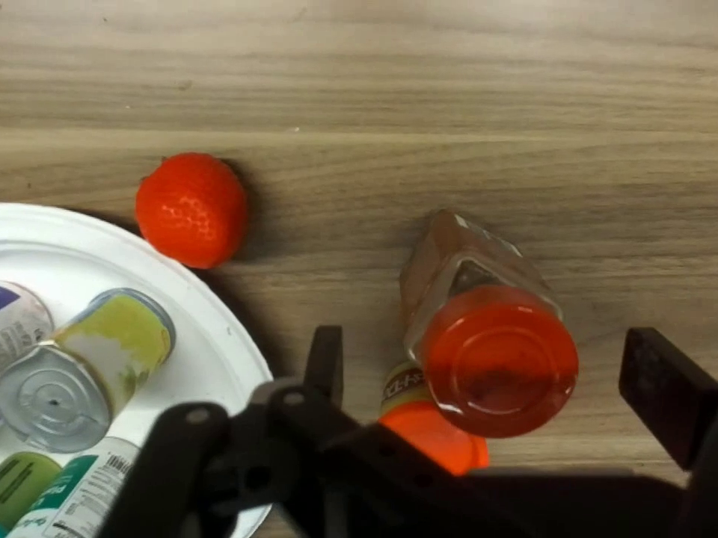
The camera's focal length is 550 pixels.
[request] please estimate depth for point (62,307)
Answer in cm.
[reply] around 27.1 cm
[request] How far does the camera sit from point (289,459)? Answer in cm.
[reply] around 10.9 cm
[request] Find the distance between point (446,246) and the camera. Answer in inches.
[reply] around 7.7 in
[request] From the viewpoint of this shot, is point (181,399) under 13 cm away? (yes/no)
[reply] no
